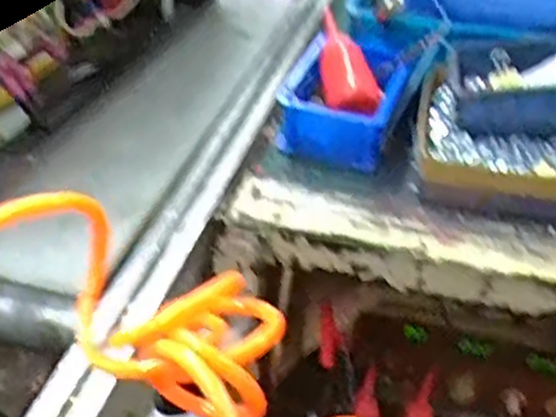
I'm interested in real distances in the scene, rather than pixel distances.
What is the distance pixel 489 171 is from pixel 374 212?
0.364ft

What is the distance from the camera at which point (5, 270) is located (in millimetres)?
595

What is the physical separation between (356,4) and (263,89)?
140 millimetres

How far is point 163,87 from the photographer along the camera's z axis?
2.841ft

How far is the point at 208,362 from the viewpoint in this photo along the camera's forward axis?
334 millimetres

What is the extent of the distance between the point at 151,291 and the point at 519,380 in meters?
0.561

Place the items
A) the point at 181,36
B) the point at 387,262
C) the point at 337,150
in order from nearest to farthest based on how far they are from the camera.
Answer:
the point at 387,262 < the point at 337,150 < the point at 181,36

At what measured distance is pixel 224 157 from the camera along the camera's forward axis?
72.5cm

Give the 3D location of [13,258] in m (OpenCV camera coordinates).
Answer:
(-0.209, 0.040, 0.603)

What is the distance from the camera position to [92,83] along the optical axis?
0.855 m

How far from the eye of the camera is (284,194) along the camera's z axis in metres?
0.660

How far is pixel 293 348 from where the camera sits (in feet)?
2.479

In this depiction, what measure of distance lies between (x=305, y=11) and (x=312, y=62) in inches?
11.94

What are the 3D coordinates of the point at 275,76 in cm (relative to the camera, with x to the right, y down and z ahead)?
(-0.3, -14.7, 84.2)

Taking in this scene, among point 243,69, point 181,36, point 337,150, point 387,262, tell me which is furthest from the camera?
point 181,36

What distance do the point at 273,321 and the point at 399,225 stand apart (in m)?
0.295

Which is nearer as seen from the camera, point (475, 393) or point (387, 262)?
point (387, 262)

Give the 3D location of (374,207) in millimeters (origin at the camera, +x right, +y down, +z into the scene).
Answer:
(84, -1, 656)

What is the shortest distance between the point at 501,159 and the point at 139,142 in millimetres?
364

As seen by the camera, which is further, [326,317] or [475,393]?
[475,393]

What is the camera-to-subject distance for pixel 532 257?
0.613m

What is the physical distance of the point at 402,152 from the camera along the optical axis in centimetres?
69.9

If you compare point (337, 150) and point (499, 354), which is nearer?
point (337, 150)
